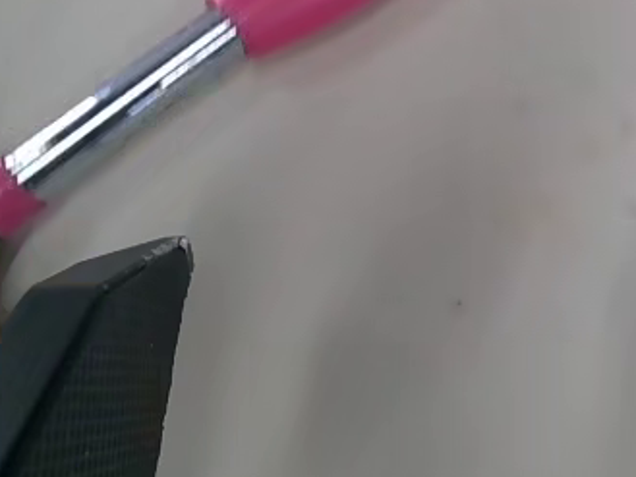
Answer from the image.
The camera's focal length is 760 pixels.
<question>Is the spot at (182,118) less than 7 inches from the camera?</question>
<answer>yes</answer>
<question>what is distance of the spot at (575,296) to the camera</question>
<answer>Depth: 5.1 inches.</answer>
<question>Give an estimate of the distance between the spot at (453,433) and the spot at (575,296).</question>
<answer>It's about 1.2 inches.</answer>
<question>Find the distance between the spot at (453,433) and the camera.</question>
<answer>4.9 inches or so.</answer>
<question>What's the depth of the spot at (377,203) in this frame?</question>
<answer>Approximately 5.3 inches.</answer>
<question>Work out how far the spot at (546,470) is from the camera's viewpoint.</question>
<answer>Somewhere near 4.8 inches.</answer>
